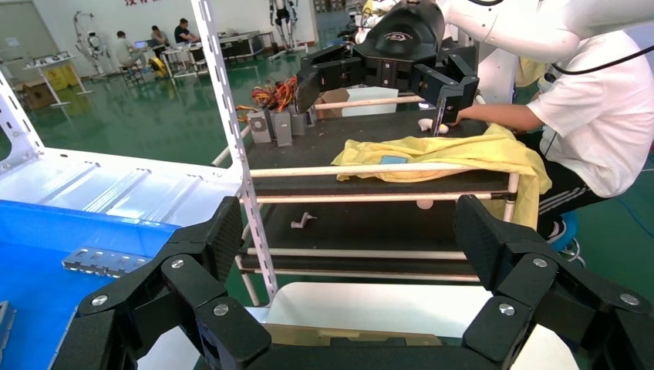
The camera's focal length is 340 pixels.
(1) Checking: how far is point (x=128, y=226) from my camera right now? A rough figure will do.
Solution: 44 cm
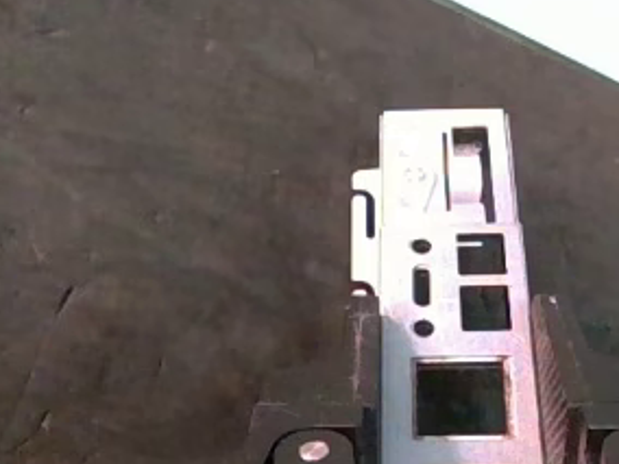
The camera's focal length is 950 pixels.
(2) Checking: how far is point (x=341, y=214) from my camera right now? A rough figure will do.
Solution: 21 cm
